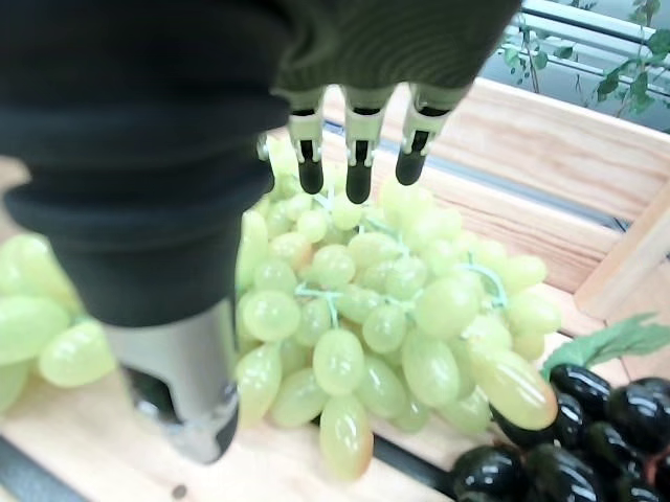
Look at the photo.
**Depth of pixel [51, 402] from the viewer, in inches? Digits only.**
6.5

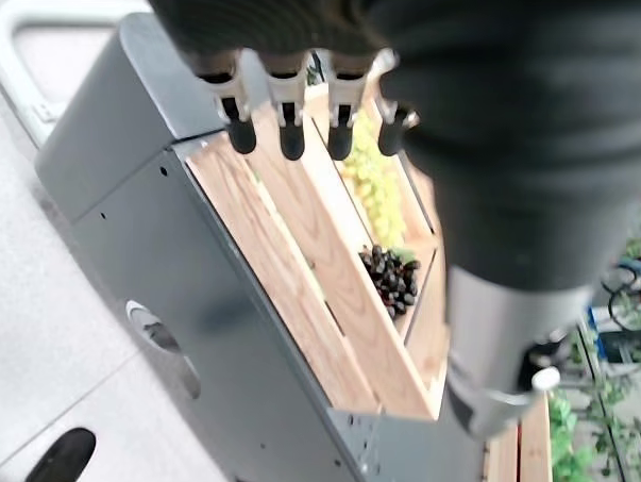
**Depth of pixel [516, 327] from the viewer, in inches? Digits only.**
2.7

